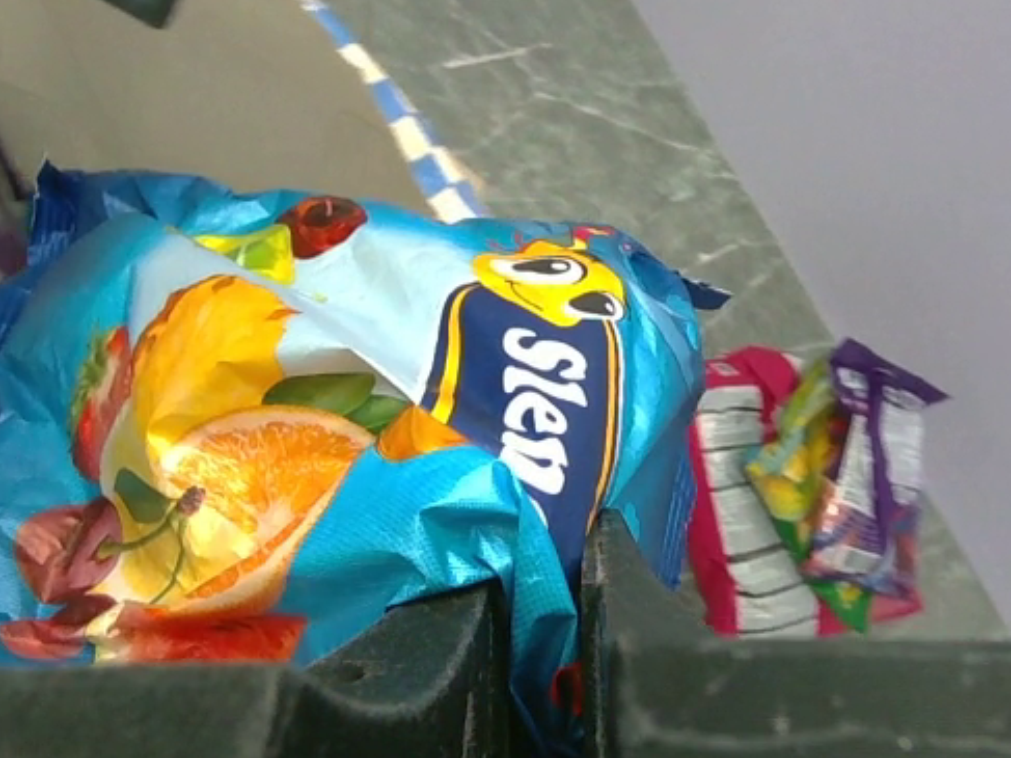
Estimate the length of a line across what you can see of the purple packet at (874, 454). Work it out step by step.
Real size: about 15.5 cm
Endpoints: (854, 580), (890, 363)
Size in pixels = sqrt((890 - 854)^2 + (580 - 363)^2) = 220 px
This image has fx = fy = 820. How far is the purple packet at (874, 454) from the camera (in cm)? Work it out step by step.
Depth = focal length * real size / size in pixels = 820 * 15.5 / 220 = 57.8 cm
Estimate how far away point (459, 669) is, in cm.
7.4
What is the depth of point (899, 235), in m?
0.67
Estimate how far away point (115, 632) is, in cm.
12.0
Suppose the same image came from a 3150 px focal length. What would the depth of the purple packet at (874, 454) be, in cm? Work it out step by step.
Depth = focal length * real size / size in pixels = 3150 * 15.5 / 220 = 221.9 cm
